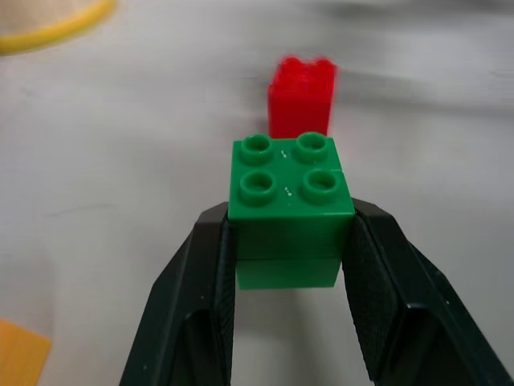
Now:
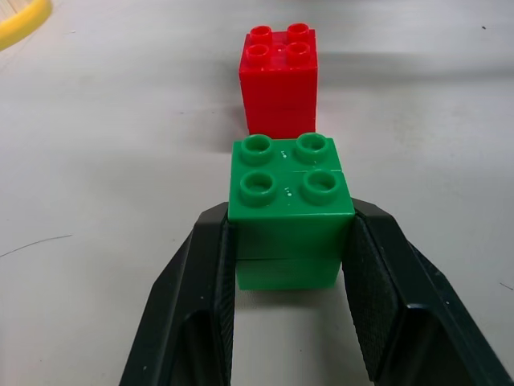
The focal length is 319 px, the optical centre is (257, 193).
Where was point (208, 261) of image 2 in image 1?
on the gripper
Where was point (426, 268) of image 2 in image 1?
on the gripper
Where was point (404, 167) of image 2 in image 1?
[397, 184]
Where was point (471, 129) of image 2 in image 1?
[463, 159]
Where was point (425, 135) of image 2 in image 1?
[421, 159]
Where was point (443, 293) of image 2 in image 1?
on the gripper
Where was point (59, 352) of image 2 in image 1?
[95, 292]
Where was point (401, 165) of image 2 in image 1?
[395, 182]
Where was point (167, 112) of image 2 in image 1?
[201, 112]
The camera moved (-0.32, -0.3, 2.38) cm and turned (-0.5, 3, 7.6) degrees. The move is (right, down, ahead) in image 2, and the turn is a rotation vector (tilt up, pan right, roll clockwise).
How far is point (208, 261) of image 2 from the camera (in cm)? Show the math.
Same point in image 1: it moves with the camera, so can't triangulate
Depth by eye ≈ 6.8 cm
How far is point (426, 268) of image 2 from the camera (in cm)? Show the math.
Same point in image 1: it moves with the camera, so can't triangulate
Depth by eye ≈ 6.4 cm
